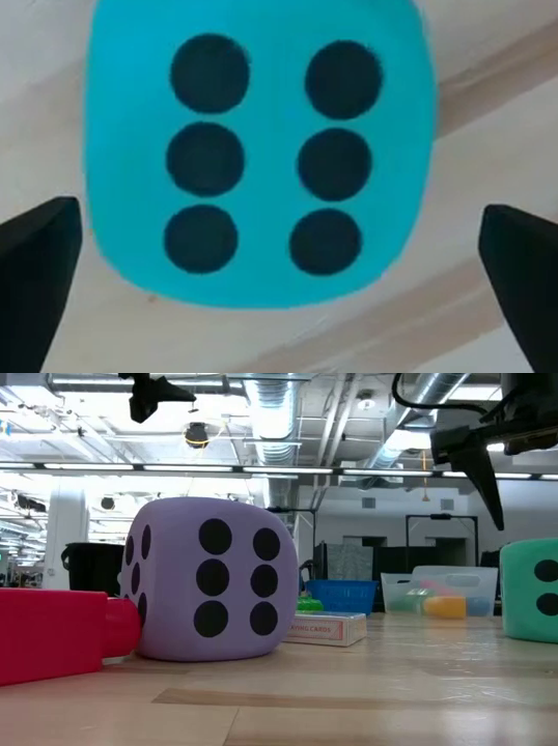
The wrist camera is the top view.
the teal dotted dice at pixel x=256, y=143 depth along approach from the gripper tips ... 0.017 m.
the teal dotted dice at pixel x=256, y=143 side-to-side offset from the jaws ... Left by 0.005 m.
